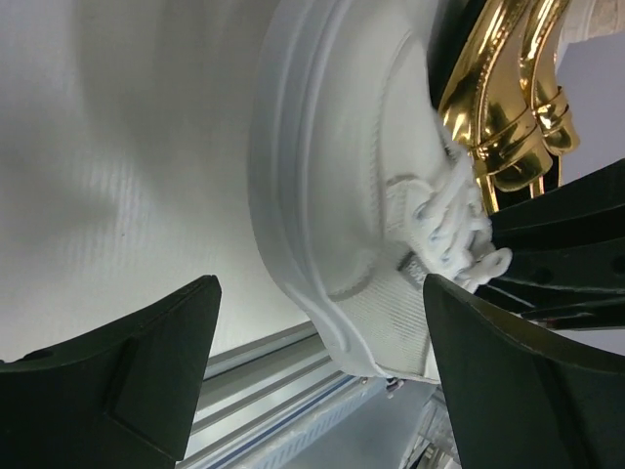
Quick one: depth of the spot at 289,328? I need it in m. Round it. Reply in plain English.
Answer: Seen from the camera, the spot at 289,328 lies at a depth of 0.30 meters.
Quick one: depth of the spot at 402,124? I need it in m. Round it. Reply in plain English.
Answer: Seen from the camera, the spot at 402,124 lies at a depth of 0.13 meters.
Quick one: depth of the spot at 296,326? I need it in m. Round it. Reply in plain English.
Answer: Seen from the camera, the spot at 296,326 lies at a depth of 0.31 meters.
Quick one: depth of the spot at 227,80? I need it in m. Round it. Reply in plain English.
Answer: Seen from the camera, the spot at 227,80 lies at a depth of 0.17 meters.
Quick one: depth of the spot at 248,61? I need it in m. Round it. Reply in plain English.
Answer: Seen from the camera, the spot at 248,61 lies at a depth of 0.18 meters.
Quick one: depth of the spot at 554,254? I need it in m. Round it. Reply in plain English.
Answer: Seen from the camera, the spot at 554,254 lies at a depth of 0.17 meters.
